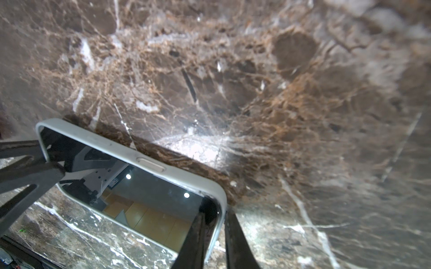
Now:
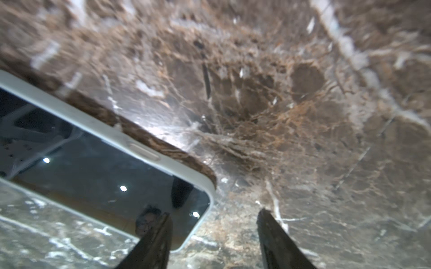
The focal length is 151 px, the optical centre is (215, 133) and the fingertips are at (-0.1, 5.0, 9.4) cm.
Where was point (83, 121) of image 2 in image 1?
[103, 145]
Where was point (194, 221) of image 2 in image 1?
[211, 231]
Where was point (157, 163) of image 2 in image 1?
[163, 174]
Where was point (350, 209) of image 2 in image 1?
[419, 208]
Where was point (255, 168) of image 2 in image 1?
[263, 166]
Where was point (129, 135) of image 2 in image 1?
[141, 151]
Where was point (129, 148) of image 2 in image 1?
[139, 164]
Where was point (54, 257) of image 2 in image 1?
[116, 264]
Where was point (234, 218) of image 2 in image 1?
[256, 227]
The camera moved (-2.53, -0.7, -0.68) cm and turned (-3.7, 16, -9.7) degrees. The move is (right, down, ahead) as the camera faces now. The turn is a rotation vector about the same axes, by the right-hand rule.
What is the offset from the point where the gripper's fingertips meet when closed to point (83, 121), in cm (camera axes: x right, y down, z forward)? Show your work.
In image 1: (103, 145)
Lens distortion: small
Without the rotation = (103, 145) rotated by (3.7, -16, 9.7) degrees = (18, 108)
Disparity in x = 18 − 83 = -65 px
Pixels from centre = 18 − 215 = -197 px
Depth = (focal length × move right − pixels from centre × move ahead) / disparity = (151 × (-2.53) − (-197) × (-0.68)) / (-65) = (-382.03 − 133.96) / (-65) = -515.99 / (-65) = 7.9 cm
Right of the camera = (x − centre x) × depth / focal length = (83 − 215) × 7.9 / 151 = -6.9 cm
Down from the camera = (y − centre y) × depth / focal length = (121 − 133) × 7.9 / 151 = -0.6 cm
Offset = (right, down, depth) − fingertips = (-6.9, -0.6, 7.9) − (-0.1, 5.0, 9.4) = (-6.8, -5.6, -1.5) cm
Is that point where the fingertips would close? no
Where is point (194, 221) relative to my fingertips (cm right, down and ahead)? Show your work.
In image 1: (211, 231)
Lens distortion: small
Without the rotation = (211, 231) rotated by (3.7, -16, 9.7) degrees = (152, 218)
Disparity in x = 152 − 194 = -42 px
Pixels from centre = 152 − 215 = -63 px
Depth = (focal length × move right − pixels from centre × move ahead) / disparity = (151 × (-2.53) − (-63) × (-0.68)) / (-42) = (-382.03 − 42.84) / (-42) = -424.87 / (-42) = 10.1 cm
Right of the camera ≈ -1.4 cm
Down from the camera ≈ 5.5 cm
Offset = (right, down, depth) − fingertips = (-1.4, 5.5, 10.1) − (-0.1, 5.0, 9.4) = (-1.3, 0.5, 0.7) cm
Is that point where the fingertips would close? yes
